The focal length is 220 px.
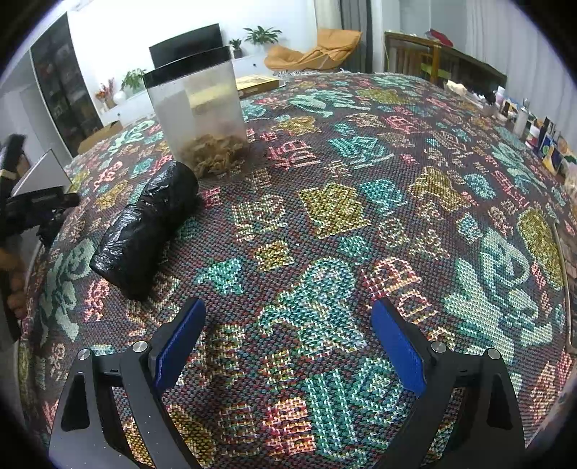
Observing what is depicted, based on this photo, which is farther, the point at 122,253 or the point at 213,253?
the point at 213,253

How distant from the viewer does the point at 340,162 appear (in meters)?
0.20

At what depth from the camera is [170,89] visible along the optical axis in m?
0.14

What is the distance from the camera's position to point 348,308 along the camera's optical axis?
11.7 cm

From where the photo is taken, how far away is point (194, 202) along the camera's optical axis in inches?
7.23

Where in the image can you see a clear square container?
(198, 112)

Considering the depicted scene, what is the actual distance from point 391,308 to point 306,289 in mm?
50

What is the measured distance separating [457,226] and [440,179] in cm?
5.5

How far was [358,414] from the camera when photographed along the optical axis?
80 mm

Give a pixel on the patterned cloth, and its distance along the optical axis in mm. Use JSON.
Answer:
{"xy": [343, 202], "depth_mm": 166}

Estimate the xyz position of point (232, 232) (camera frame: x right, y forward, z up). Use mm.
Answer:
(-38, 159, 5)

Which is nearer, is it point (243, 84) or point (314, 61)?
point (243, 84)

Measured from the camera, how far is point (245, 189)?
0.613 feet

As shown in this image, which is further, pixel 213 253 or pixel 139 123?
pixel 139 123

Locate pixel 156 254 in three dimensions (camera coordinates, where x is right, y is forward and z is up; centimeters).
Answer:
(-9.9, 15.2, -1.2)

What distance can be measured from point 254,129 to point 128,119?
2982mm

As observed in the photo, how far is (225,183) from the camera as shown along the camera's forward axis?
19.5 centimetres

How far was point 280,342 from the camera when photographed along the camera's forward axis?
11.0 cm

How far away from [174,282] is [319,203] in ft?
0.40
